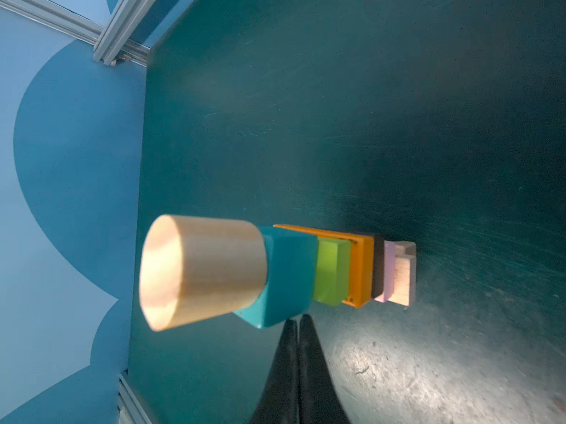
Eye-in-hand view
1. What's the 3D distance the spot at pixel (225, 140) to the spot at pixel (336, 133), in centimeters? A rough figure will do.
18
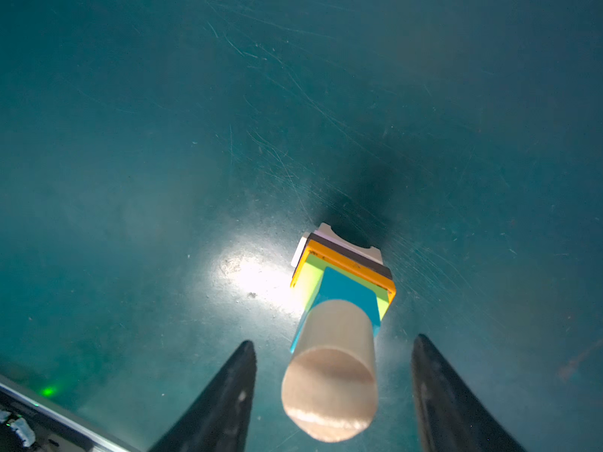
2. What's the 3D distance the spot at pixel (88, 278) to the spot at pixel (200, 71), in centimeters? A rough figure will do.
25
